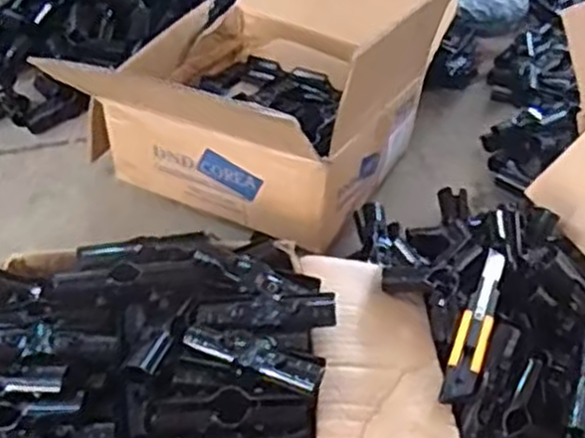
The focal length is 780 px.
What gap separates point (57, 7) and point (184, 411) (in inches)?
30.15

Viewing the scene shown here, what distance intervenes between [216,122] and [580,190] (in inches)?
17.78

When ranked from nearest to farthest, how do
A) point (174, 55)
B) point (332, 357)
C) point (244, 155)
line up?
point (332, 357) → point (244, 155) → point (174, 55)

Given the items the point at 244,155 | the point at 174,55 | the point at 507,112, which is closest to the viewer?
the point at 244,155

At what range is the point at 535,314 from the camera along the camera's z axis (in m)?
0.861

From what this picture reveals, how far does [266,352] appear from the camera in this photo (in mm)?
718

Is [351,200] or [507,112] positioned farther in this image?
[507,112]

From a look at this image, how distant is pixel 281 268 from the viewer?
2.715 ft

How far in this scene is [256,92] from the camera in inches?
42.86

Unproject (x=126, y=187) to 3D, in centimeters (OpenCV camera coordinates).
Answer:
(-22.9, -4.4, 109.9)

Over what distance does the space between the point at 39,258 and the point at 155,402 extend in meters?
0.234

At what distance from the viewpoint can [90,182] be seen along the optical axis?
3.548 feet

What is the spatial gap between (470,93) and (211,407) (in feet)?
2.359

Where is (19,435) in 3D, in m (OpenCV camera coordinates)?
(-0.227, 0.181, 0.669)

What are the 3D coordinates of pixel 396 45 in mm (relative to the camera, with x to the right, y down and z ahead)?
(113, -189, 847)

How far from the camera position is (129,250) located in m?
0.798

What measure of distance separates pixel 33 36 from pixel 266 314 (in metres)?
0.687

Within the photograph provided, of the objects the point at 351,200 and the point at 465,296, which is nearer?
the point at 465,296

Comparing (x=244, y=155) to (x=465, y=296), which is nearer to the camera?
(x=465, y=296)

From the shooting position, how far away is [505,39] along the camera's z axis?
1.316 meters

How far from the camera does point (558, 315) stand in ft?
2.748

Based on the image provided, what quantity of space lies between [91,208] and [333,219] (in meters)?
0.342

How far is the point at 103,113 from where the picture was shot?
992 mm
